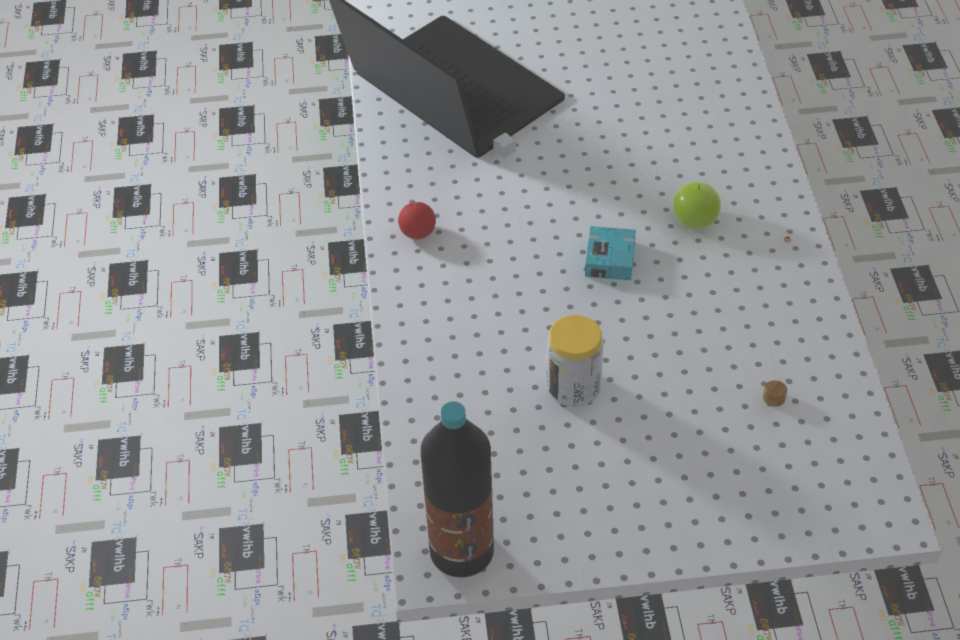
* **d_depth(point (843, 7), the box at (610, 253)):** 1.59 metres
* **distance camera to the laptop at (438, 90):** 2.48 metres
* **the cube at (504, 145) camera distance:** 2.55 metres
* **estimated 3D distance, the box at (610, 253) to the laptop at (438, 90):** 0.40 metres
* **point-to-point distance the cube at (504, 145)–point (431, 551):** 0.80 metres
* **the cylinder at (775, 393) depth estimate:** 2.20 metres
